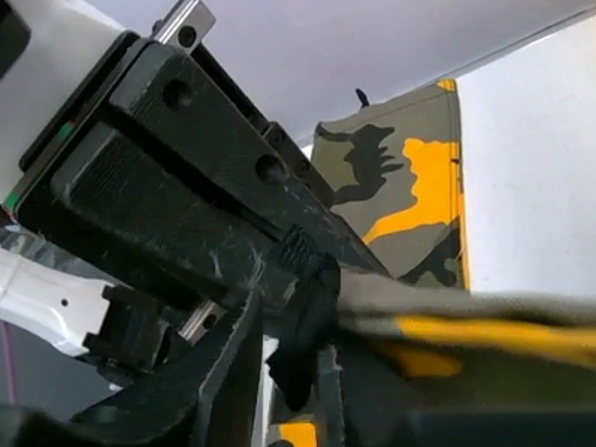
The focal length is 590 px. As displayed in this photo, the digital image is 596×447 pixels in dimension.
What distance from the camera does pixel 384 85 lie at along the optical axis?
733mm

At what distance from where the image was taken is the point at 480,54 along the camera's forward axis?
0.70 metres

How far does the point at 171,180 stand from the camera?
0.16 meters

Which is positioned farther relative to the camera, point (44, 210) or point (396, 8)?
point (396, 8)

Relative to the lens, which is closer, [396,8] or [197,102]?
[197,102]

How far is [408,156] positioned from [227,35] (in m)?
0.25

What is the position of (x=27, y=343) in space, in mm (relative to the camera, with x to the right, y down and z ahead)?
(-359, 159, 777)

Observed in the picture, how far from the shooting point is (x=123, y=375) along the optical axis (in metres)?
0.56

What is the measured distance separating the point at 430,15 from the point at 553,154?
0.745 ft

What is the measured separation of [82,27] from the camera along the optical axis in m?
0.16

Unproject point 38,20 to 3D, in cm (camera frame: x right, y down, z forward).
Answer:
(-6.7, -5.3, 15.4)

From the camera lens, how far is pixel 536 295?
0.47 meters

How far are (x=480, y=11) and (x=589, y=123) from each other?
0.660ft

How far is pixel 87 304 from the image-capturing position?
51.8cm

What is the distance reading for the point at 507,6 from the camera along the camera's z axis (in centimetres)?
65.0

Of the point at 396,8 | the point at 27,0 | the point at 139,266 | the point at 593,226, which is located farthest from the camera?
the point at 396,8

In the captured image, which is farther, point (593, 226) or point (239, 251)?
point (593, 226)

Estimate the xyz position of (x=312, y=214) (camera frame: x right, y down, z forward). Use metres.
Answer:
(0.004, -0.002, 0.170)

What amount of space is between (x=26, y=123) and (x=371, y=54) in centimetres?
58.7

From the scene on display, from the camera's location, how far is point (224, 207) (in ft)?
0.56

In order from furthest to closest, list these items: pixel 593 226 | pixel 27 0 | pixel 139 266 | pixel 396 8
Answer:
pixel 396 8, pixel 593 226, pixel 139 266, pixel 27 0

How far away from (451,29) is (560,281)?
34.1 cm

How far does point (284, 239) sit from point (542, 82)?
1.653 feet
